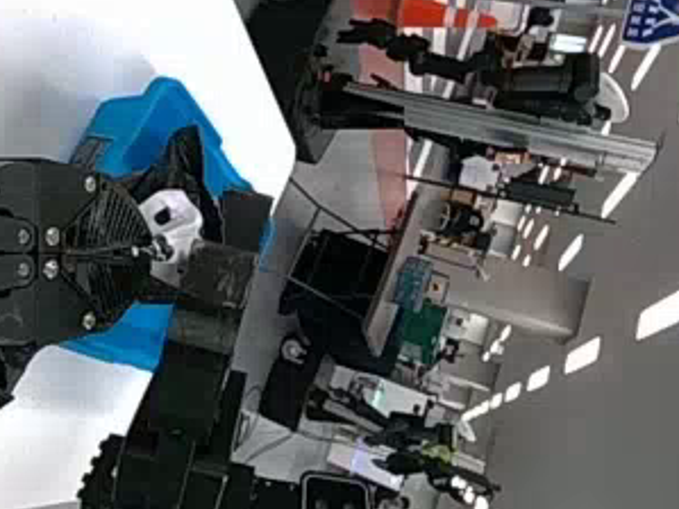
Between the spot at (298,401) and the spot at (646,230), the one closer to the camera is the spot at (298,401).
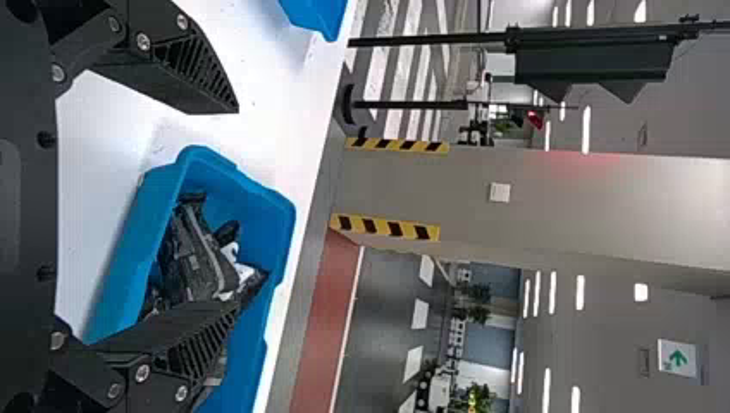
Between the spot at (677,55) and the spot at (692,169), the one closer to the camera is the spot at (692,169).
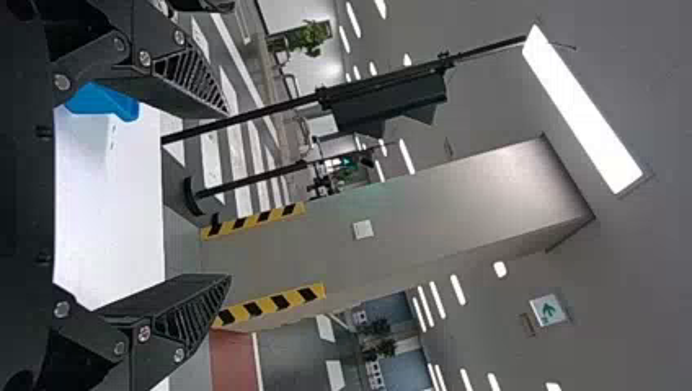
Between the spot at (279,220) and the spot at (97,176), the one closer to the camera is the spot at (97,176).
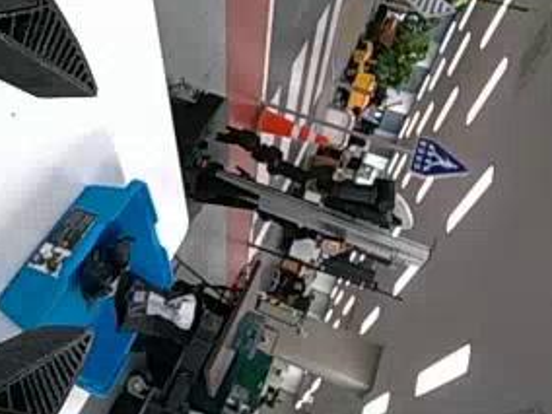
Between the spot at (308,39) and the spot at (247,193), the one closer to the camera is the spot at (247,193).
